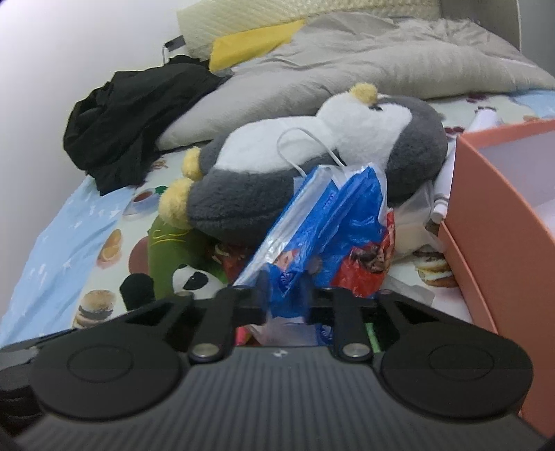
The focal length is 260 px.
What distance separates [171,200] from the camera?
233 millimetres

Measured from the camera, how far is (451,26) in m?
0.69

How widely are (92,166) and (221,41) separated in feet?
4.36

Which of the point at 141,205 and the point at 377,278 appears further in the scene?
the point at 141,205

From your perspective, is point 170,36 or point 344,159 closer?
point 344,159

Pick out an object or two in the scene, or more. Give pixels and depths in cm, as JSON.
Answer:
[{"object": "yellow pillow", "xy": [253, 42], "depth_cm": 129.5}, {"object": "open orange box", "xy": [502, 222], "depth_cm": 11.4}]

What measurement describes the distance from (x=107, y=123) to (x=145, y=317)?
2.015ft

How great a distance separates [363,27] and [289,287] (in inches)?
38.43

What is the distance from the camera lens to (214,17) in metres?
1.34

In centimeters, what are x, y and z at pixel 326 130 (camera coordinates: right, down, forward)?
(4.4, -8.3, 24.4)

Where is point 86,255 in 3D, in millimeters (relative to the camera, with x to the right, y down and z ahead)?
(-365, 77, 375)

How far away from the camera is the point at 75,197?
0.62 metres

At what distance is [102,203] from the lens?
1.665ft

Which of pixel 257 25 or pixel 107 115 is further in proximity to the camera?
pixel 257 25

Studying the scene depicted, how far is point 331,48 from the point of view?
0.61 metres

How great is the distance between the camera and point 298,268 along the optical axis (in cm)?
14.1

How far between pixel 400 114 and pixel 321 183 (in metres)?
0.12

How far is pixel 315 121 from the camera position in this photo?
0.26m
